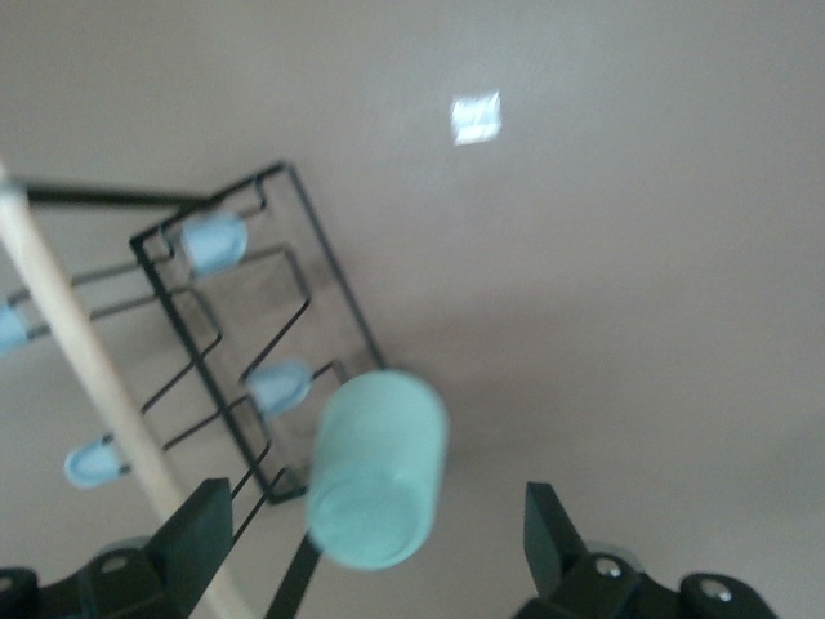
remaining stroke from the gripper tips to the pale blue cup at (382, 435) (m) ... 0.090
